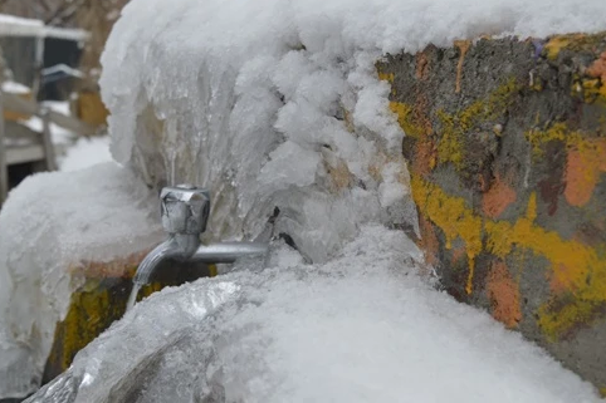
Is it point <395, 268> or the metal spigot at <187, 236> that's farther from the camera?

The metal spigot at <187, 236>.

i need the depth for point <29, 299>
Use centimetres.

About 109.5 centimetres.

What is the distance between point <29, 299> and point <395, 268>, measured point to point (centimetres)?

About 50.5 centimetres.

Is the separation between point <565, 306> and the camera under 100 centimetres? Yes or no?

Yes.

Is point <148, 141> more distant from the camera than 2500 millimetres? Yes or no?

No.

